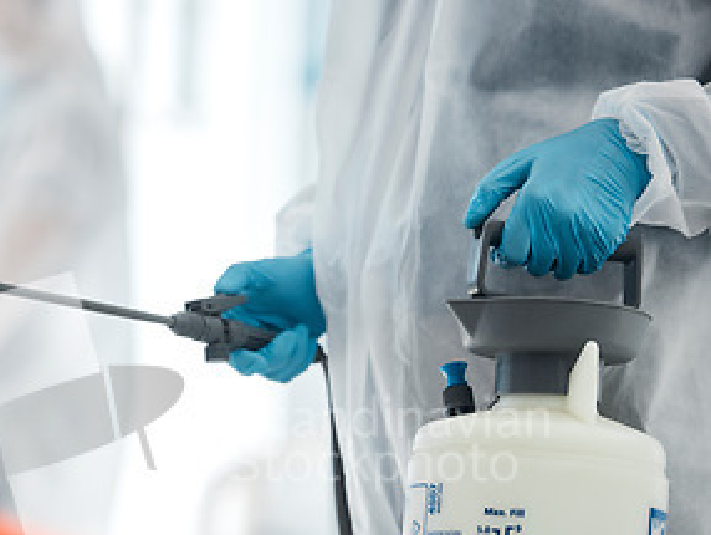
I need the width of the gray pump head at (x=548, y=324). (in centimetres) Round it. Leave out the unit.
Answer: 12
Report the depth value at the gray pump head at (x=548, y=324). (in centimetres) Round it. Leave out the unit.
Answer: 134
